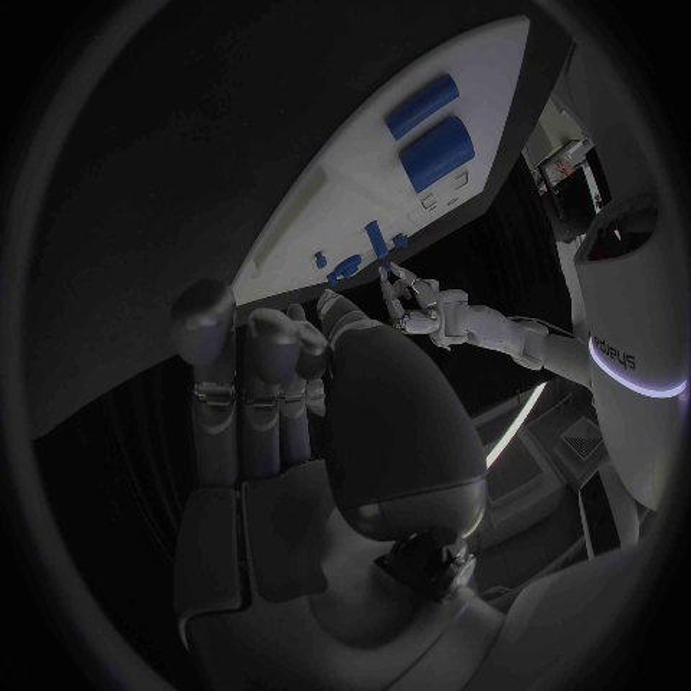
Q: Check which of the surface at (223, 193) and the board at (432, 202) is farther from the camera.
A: board at (432, 202)
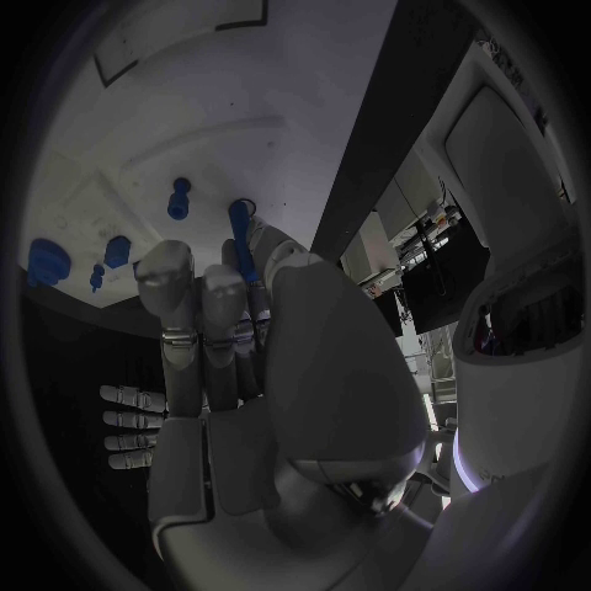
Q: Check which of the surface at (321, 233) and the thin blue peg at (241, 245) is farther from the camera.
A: surface at (321, 233)
